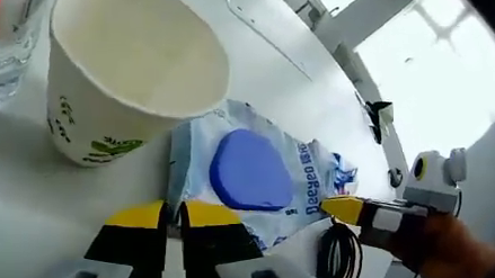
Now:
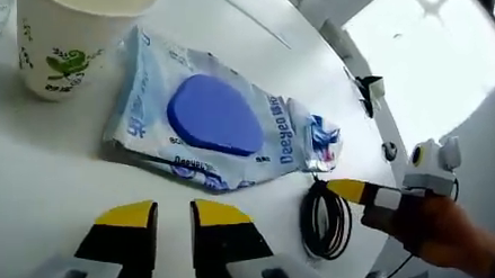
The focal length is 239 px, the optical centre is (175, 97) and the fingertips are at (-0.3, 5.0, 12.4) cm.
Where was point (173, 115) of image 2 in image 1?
[216, 178]
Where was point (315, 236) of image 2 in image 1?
[328, 275]
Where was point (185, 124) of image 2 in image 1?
[227, 187]
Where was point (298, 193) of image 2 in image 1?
[317, 237]
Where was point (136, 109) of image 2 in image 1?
[184, 180]
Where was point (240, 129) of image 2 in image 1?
[273, 184]
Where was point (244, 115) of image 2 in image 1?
[276, 168]
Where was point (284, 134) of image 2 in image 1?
[312, 184]
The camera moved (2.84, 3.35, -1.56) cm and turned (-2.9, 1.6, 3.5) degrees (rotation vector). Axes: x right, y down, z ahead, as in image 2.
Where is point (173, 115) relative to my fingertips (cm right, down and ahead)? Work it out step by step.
In image 1: (216, 178)
Lens distortion: too large to triangulate
Estimated depth ≈ 17.8 cm
Right of the camera = (x − centre x) × depth / focal length = (173 − 175) × 17.8 / 239 = -0.1 cm
Down from the camera = (y − centre y) × depth / focal length = (115 − 97) × 17.8 / 239 = 1.3 cm
From the fingertips = (right, down, depth) − fingertips = (-0.1, 1.3, 17.8) − (-0.3, 5.0, 12.4) = (0.2, -3.7, 5.4) cm
If I closed now, would that point be between the fingertips? no
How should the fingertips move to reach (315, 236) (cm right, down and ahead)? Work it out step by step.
In image 1: (328, 275)
Lens distortion: too large to triangulate
Estimated depth ≈ 20.2 cm
Right of the camera ≈ 16.0 cm
Down from the camera ≈ 15.8 cm
From the fingertips = (right, down, depth) − fingertips = (16.0, 15.8, 20.2) − (-0.3, 5.0, 12.4) = (16.3, 10.8, 7.8) cm
If I closed now, would that point be between the fingertips? no
